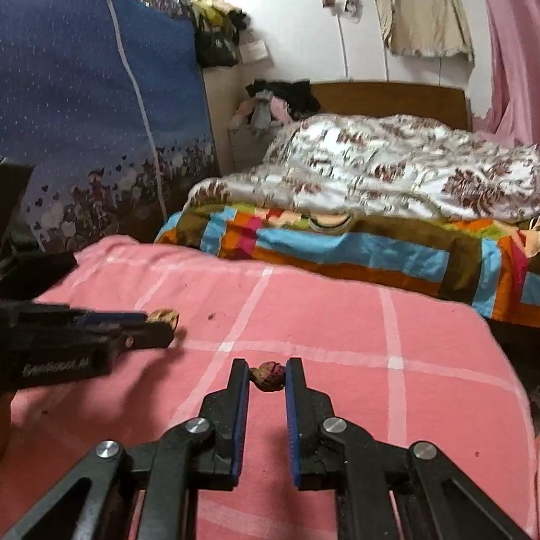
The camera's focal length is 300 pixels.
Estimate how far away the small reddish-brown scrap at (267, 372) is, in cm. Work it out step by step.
Physical size: about 1.3 cm
Edge pixels: (267, 361), (267, 392)
Size in the image = 392 - 361 = 31 px
Depth = focal length * physical size / size in the image = 300 * 1.3 / 31 = 12.6 cm
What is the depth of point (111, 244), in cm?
36.2
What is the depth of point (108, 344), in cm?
12.9
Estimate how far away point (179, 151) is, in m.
1.34
